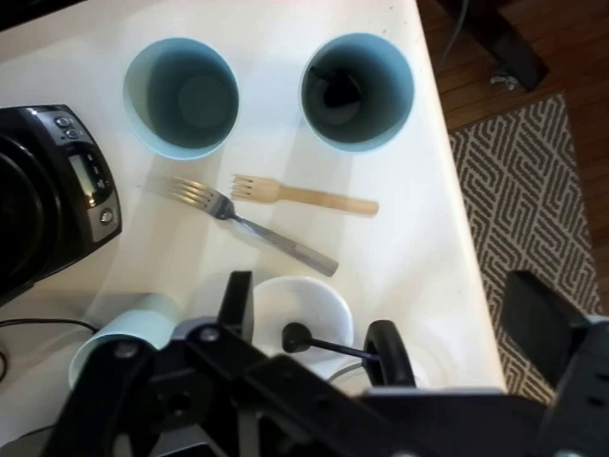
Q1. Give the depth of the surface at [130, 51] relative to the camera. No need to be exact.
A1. 451 mm

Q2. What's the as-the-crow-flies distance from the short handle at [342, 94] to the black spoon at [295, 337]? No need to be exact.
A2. 260 mm

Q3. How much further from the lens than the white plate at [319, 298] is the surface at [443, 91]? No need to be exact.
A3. 916 mm

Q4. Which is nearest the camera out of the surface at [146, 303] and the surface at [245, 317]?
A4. the surface at [245, 317]

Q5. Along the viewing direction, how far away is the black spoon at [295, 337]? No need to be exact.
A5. 507 mm

